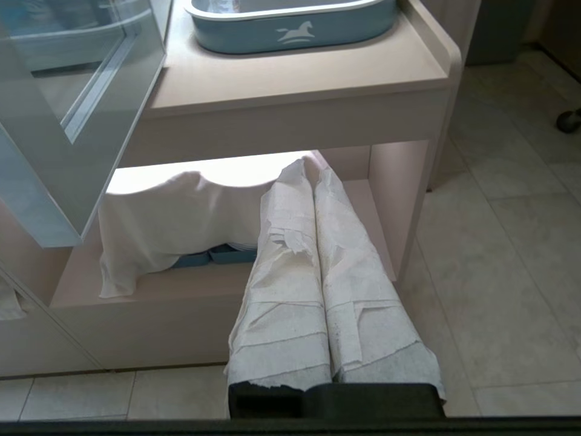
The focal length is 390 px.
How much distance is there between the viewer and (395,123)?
0.571 meters

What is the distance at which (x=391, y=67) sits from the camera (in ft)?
1.791

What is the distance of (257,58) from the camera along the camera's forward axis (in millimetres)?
600

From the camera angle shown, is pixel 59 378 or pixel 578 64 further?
pixel 578 64

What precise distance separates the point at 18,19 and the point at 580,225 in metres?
1.721

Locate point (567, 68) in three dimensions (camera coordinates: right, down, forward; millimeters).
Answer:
(1448, -785, 2100)

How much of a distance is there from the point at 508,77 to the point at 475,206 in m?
0.957

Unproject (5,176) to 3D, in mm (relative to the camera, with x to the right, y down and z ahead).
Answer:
(-209, -30, 279)

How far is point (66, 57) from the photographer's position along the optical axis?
0.338 metres

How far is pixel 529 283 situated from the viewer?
130.5 centimetres

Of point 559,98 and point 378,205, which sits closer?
point 378,205

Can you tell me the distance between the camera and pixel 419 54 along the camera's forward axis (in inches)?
22.23

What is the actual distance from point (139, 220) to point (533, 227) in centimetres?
135.3

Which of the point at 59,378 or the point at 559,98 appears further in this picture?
the point at 559,98

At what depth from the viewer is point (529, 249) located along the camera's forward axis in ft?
4.554

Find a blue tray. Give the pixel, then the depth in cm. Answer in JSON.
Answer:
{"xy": [294, 23], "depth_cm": 58.2}

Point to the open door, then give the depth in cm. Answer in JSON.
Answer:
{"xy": [9, 121], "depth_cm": 25.8}

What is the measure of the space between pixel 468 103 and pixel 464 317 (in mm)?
1144

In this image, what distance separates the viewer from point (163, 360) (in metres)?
1.123
